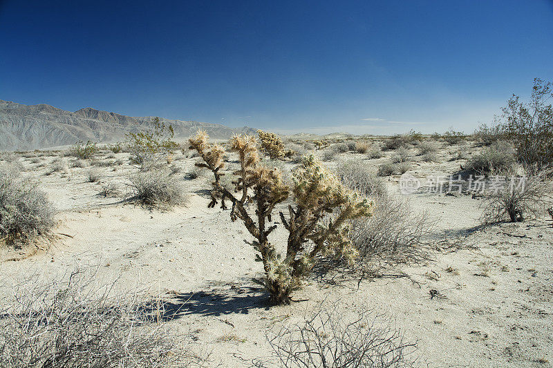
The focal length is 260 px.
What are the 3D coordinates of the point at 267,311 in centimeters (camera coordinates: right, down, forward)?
(-11, 153, 308)

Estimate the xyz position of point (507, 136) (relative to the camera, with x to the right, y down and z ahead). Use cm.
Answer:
(979, -203, 1097)

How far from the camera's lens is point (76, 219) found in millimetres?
6652

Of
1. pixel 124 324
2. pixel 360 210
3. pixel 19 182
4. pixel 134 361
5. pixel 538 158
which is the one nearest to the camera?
pixel 134 361

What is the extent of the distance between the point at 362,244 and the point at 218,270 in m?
2.65

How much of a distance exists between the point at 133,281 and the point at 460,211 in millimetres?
7942

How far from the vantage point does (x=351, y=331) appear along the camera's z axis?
2527 millimetres

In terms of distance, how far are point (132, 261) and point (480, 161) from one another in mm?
12474

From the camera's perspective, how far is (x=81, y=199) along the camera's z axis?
31.0 ft

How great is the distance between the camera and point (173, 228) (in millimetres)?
7078

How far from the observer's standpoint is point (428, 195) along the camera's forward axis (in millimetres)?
9133

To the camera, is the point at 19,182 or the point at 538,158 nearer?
the point at 19,182

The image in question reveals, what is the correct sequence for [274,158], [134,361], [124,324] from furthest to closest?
[274,158] > [124,324] > [134,361]

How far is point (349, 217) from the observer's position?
9.00 feet

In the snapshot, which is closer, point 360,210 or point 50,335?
point 50,335

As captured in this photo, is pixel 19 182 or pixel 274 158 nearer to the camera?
pixel 19 182

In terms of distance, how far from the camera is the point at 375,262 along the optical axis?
4043 mm

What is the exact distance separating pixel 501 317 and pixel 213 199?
131 inches

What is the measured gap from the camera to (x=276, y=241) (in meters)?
5.80

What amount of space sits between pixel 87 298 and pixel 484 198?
9.70 metres

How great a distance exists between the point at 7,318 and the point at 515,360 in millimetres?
3865

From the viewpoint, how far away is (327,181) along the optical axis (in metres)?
2.60

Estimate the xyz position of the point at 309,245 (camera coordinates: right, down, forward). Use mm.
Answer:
(599, 1122, 4711)
